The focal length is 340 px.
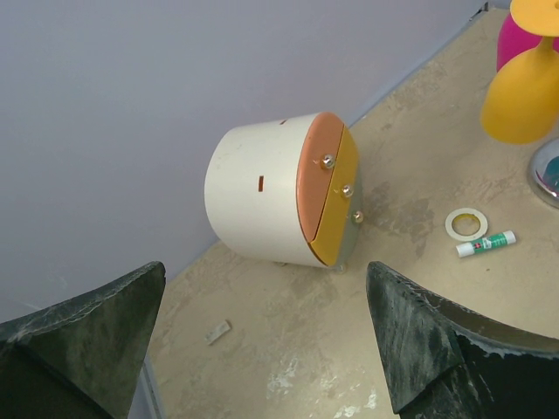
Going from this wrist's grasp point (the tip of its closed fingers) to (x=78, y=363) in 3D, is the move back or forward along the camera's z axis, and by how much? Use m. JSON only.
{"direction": "back", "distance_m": 0.064}

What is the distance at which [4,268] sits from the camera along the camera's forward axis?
1.916 feet

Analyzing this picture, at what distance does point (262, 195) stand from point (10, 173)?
1.291 feet

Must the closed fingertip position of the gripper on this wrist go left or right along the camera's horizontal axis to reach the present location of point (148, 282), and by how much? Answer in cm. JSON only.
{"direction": "left", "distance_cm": 4.4}

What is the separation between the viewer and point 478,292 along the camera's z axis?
500mm

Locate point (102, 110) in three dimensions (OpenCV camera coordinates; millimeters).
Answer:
(-287, -161, 532)

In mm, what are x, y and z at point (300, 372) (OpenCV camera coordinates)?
(26, 261, 552)

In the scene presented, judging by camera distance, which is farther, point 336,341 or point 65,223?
point 65,223

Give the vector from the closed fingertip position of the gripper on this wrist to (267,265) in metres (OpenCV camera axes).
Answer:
(-0.025, 0.083, 0.542)

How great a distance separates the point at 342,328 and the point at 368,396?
0.106m

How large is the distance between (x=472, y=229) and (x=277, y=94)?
43.1 centimetres

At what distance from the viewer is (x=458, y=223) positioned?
56.5 cm

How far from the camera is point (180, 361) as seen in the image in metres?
0.659

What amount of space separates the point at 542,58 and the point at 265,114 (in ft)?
1.511

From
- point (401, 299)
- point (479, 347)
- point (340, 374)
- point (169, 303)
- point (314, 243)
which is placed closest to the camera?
point (479, 347)

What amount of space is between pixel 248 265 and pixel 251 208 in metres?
0.260

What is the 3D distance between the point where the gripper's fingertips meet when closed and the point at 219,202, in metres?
0.375

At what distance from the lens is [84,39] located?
0.475m

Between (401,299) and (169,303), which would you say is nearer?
(401,299)

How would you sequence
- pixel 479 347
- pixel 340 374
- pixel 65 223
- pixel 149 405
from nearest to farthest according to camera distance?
1. pixel 479 347
2. pixel 340 374
3. pixel 65 223
4. pixel 149 405

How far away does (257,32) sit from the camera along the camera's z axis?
1.933ft

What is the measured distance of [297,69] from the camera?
0.666 metres

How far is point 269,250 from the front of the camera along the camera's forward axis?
0.525 metres

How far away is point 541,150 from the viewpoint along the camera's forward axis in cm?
55.3

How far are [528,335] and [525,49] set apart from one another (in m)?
0.476

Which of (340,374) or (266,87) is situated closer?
(340,374)

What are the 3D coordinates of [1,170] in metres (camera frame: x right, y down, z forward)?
(-0.425, -0.063, 0.505)
